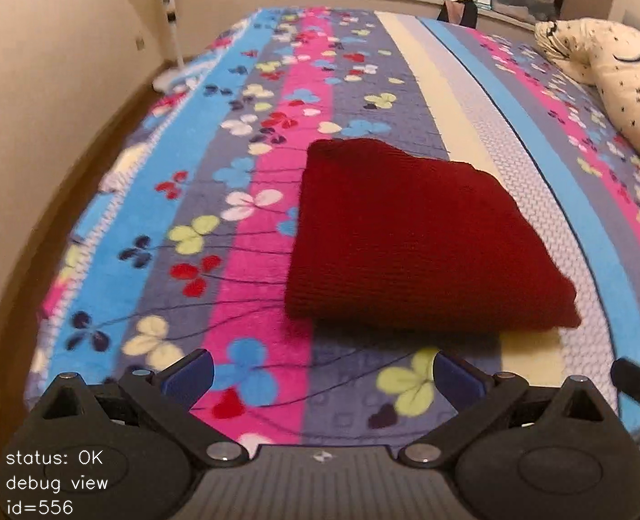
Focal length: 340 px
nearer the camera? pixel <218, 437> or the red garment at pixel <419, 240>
Pixel <218, 437>
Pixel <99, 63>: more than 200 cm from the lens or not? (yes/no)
No
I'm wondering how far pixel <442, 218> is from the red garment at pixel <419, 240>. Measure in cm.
About 4.3 cm
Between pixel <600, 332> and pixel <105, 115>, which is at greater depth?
Pixel <105, 115>
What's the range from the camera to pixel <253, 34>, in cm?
About 94.8 cm
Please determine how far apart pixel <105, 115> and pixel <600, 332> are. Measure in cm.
About 200.3 cm
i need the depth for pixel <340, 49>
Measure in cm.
About 85.5 cm
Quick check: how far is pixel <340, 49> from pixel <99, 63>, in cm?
About 126.3 cm
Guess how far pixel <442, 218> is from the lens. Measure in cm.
About 33.1 cm
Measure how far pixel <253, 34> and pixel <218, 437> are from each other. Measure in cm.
About 121.7 cm
